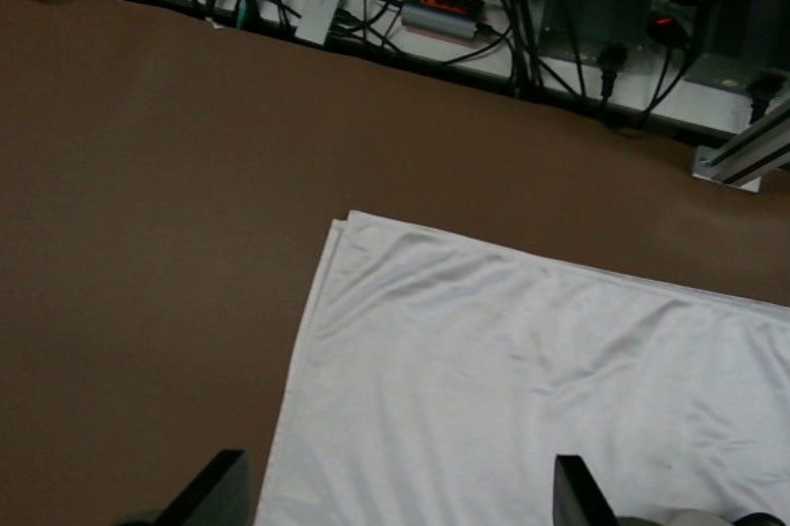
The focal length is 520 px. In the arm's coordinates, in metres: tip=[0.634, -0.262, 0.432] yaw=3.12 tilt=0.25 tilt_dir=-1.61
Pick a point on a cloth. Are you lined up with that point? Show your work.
Cloth: pixel (455, 362)
Going straight down, the gripper lands at: (426, 396)
Error right in the picture ≈ 0.033 m
Error up in the picture ≈ 0.039 m
Picture right, in the arm's axes = (cos(yaw), sin(yaw)) = (cos(3.12), sin(3.12)) = (-1.000, 0.022)
Picture up, in the arm's axes = (-sin(yaw), cos(yaw)) = (-0.022, -1.000)
Move = error right · picture right + error up · picture up = 0.033 · (-1.000, 0.022) + 0.039 · (-0.022, -1.000) = (-0.034, -0.038) m
Goal = tip + move = (0.634, -0.262) + (-0.034, -0.038) = (0.600, -0.300) m
Length of the move = √((-0.034)² + (-0.038)²) = 0.051 m
Lined up (within 0.02 m)? 0.051 ≥ 0.02, so no
